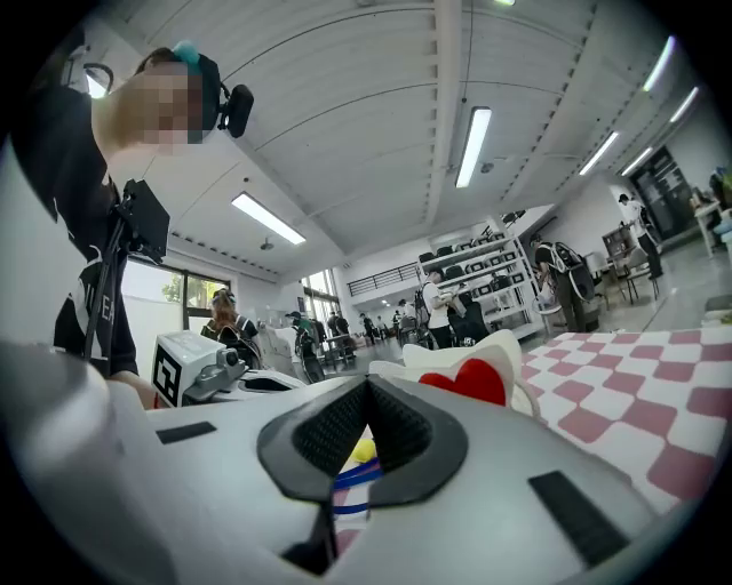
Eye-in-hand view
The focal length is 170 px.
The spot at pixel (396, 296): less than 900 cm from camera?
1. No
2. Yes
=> 2.
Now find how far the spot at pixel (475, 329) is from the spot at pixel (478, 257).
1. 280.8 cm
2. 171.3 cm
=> 2.
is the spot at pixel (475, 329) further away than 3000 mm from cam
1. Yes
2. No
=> 2.
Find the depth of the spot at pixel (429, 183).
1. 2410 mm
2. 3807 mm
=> 1.
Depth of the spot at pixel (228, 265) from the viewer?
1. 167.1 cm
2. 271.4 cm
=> 2.
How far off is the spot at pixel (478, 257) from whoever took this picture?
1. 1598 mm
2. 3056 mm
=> 2.
